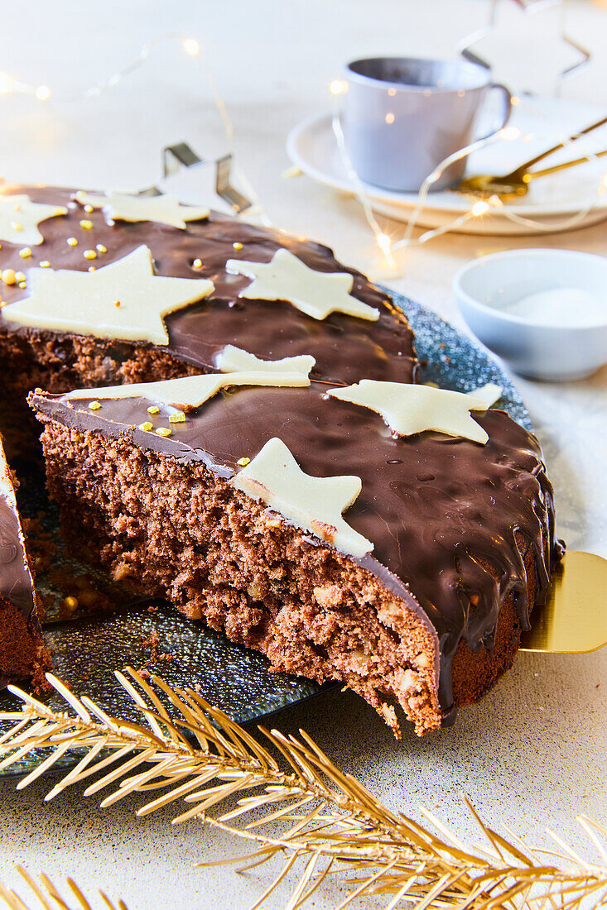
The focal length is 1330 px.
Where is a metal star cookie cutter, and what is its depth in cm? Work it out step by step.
Position in the image: (194, 161)
Edge pixels: (162, 156), (252, 203)
Span in pixels = √((252 − 162)² + (203 − 156)²) = 102 px
Physical span ≈ 5.3 cm
Depth = focal length × physical span ÷ span in pixels = 1330 × 5.3 ÷ 102 = 69.1 cm
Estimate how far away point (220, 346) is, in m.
0.521
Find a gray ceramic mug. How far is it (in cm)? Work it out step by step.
Position in the image: (414, 117)
Edge pixels: (346, 143), (505, 87)
Span in pixels = √((505 − 346)² + (143 − 87)²) = 169 px
Physical span ≈ 8.6 cm
Depth = focal length × physical span ÷ span in pixels = 1330 × 8.6 ÷ 169 = 67.7 cm
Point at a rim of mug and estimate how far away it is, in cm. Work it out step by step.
Position in the image: (419, 88)
Edge pixels: (346, 72), (490, 75)
Span in pixels = √((490 − 346)² + (75 − 72)²) = 144 px
Physical span ≈ 7.3 cm
Depth = focal length × physical span ÷ span in pixels = 1330 × 7.3 ÷ 144 = 67.4 cm
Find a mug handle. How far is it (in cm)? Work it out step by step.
Position in the image: (504, 110)
Edge pixels: (488, 138), (505, 85)
Span in pixels = √((505 − 488)² + (138 − 85)²) = 56 px
Physical span ≈ 2.9 cm
Depth = focal length × physical span ÷ span in pixels = 1330 × 2.9 ÷ 56 = 68.9 cm
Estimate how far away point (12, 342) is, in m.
0.544
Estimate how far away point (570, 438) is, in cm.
57.5
